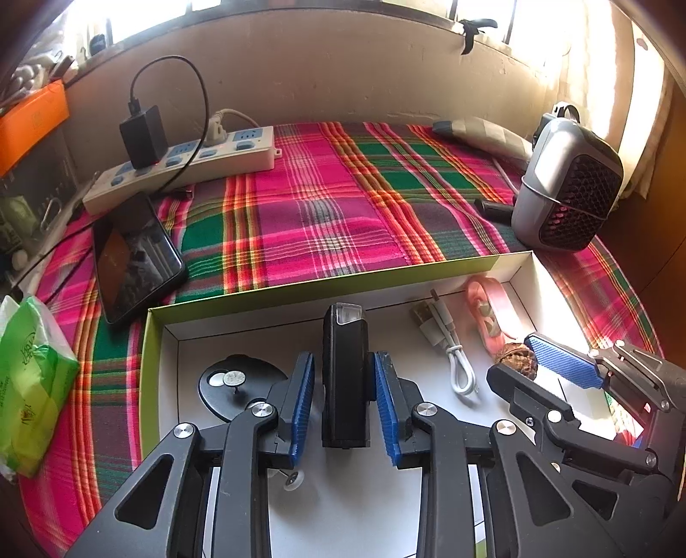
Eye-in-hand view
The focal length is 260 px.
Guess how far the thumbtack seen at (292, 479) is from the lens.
9.7 centimeters

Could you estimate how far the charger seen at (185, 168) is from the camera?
21.4 centimeters

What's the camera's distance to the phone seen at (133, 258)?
16.0 centimeters

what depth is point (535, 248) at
20.9 centimeters

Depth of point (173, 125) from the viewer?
28.8 centimeters

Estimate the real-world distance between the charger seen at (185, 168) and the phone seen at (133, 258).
11.4 centimeters

